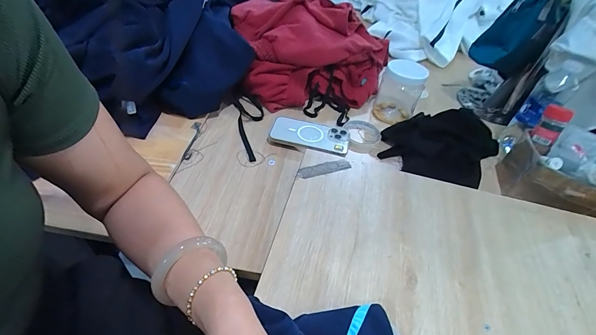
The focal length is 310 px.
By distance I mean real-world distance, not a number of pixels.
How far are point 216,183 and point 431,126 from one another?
0.468 meters

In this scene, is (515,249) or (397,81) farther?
(397,81)

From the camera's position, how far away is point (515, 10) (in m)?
0.653

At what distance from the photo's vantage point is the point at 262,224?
0.499 metres

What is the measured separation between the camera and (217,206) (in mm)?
526

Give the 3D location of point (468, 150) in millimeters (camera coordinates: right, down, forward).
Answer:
(350, -35, 636)

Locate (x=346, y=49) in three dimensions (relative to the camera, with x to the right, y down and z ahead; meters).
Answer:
(0.113, -0.275, 0.721)

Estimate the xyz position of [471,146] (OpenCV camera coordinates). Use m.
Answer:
(0.355, -0.044, 0.633)

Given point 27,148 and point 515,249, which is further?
point 515,249

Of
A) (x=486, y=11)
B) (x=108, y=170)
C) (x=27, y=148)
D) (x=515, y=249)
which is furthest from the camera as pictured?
(x=486, y=11)

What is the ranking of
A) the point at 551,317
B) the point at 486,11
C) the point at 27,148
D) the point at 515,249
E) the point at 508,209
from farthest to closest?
the point at 486,11 → the point at 508,209 → the point at 515,249 → the point at 551,317 → the point at 27,148

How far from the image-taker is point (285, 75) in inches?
27.97

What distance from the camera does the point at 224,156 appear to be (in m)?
0.594

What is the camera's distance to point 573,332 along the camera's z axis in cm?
38.0

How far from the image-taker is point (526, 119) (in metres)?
0.654

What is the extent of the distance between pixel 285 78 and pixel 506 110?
0.581 m

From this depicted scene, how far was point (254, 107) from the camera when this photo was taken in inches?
28.33

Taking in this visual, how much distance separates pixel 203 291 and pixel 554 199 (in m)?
0.604

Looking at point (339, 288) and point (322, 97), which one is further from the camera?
point (322, 97)

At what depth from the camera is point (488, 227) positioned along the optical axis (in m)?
0.480

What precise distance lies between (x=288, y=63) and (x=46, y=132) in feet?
1.796

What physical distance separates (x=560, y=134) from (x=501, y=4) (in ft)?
2.652

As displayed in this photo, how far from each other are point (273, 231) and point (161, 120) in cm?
35.4
